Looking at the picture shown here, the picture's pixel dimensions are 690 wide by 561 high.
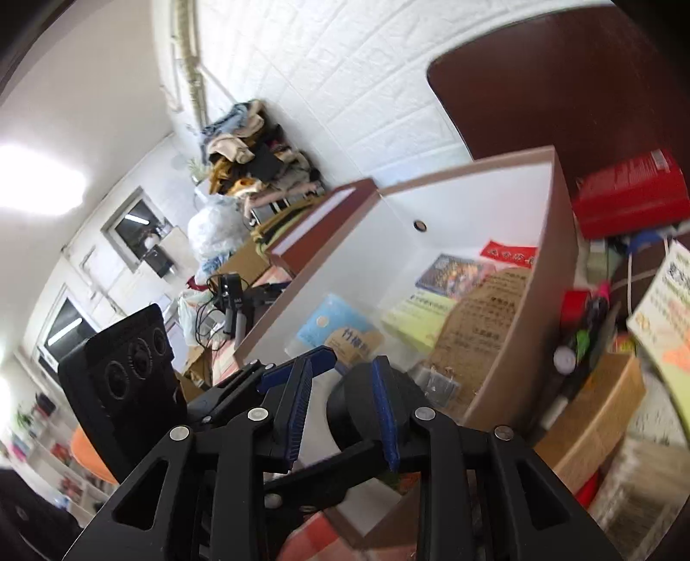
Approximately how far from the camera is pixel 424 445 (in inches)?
2.72

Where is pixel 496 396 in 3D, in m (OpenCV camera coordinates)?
(0.063, 0.042, 0.092)

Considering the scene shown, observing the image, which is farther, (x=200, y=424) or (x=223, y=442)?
(x=200, y=424)

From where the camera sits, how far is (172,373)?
13.7cm

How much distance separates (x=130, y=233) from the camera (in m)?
1.719

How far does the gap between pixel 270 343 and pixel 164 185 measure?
7.249ft

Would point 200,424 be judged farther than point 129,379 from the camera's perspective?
Yes

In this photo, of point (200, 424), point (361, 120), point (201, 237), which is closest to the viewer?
point (200, 424)

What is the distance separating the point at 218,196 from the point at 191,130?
0.700 metres

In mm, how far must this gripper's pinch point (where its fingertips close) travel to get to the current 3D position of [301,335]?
149

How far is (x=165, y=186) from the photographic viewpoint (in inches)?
67.25

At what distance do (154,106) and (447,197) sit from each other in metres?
1.966

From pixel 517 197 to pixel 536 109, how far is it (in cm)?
13.2

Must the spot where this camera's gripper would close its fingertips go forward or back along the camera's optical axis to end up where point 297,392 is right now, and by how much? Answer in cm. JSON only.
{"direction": "back", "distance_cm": 3.7}

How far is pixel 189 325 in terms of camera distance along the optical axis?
1.126 metres

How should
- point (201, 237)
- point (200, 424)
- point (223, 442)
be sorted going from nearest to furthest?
point (223, 442), point (200, 424), point (201, 237)

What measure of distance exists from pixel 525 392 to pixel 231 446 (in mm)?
141

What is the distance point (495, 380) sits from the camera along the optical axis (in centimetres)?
8.9

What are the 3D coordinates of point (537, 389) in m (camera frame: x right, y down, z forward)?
(0.119, 0.058, 0.125)

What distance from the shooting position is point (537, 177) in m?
0.179

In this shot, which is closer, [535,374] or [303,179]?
[535,374]

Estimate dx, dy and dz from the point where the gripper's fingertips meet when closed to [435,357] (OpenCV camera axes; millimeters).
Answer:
(73, 14, 75)

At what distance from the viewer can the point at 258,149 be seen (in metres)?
0.629

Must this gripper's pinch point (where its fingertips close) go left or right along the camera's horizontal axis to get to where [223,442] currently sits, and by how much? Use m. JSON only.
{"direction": "left", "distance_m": 0.036}

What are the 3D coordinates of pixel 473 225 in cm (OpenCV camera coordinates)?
(15.7, -8.4, 28.8)

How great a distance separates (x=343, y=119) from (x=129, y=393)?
1.921 feet

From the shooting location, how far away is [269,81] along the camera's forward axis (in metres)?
0.500
